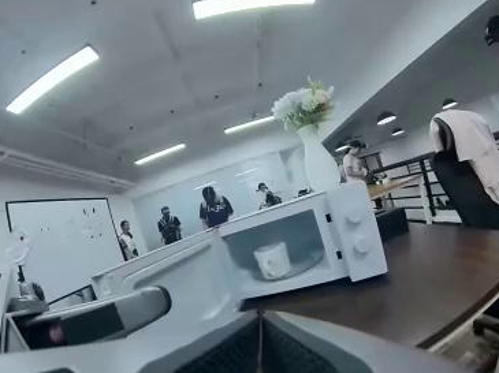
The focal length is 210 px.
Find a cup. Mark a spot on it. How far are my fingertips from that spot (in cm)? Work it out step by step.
Where the fingertips would meet: at (248, 307), depth ≈ 10.7 cm
Cup: at (271, 260), depth ≈ 59.6 cm
Forward = object depth - fingertip depth = 59.6 - 10.7 = 48.9 cm
Right of the fingertips ≈ 3.6 cm
Down from the fingertips ≈ 9.3 cm
Straight-line distance = √(forward² + right² + down²) = √(48.9² + 3.6² + 9.3²) = 49.9 cm
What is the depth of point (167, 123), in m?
4.677
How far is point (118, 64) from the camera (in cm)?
242.8
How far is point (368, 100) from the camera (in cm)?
316.4
